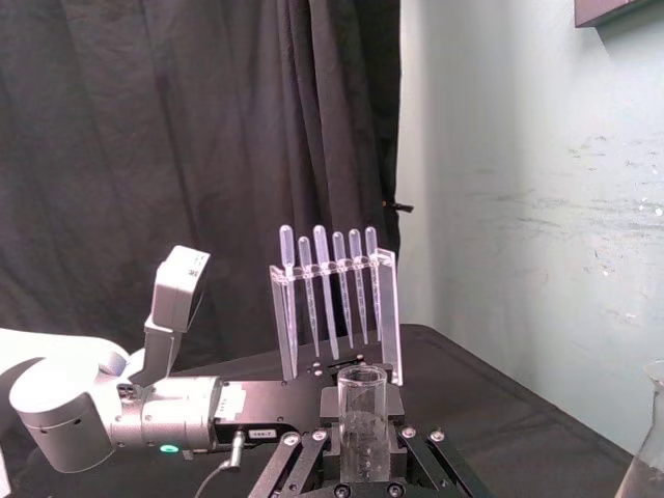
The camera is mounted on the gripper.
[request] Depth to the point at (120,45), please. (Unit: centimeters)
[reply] 103.3 centimeters
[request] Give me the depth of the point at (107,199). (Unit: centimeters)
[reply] 110.5 centimeters
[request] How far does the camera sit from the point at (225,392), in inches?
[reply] 13.5 inches
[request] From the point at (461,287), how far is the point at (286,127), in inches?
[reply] 25.8 inches
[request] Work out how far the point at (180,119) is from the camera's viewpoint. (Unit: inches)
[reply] 42.6 inches
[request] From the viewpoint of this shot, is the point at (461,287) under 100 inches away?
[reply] Yes
